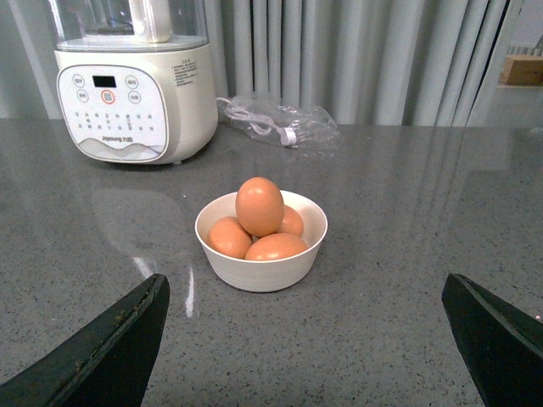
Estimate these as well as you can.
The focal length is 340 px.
Please estimate the fingertips' distance from the egg at pixel x=259, y=207. [cm]
18.3
